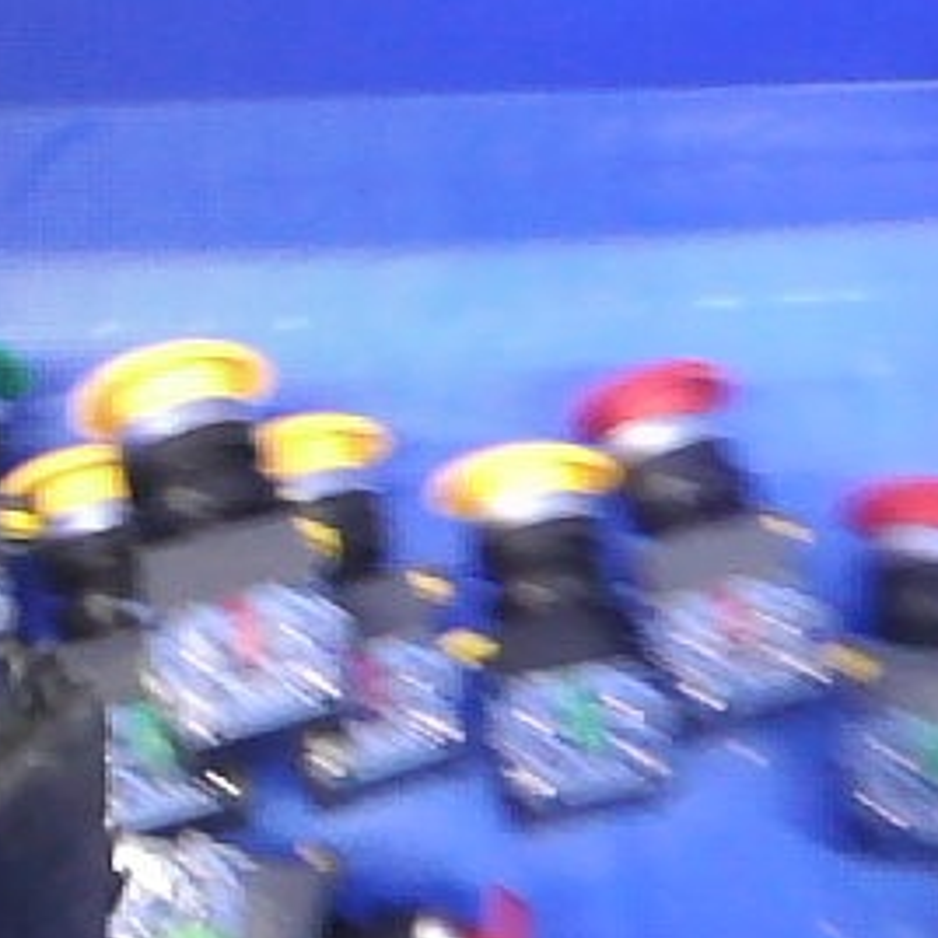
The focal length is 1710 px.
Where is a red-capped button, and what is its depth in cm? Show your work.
Pixel: (680, 386)
Edge pixels: (577, 417), (725, 374)
Size in pixels = √((725 - 577)² + (417 - 374)²) = 154 px
Actual size ≈ 3.4 cm
Distance = focal length · actual size / size in pixels = 1710 · 3.4 / 154 = 37.8 cm
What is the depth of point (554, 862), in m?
0.355
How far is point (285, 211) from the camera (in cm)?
42.3
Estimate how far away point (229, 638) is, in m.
0.312
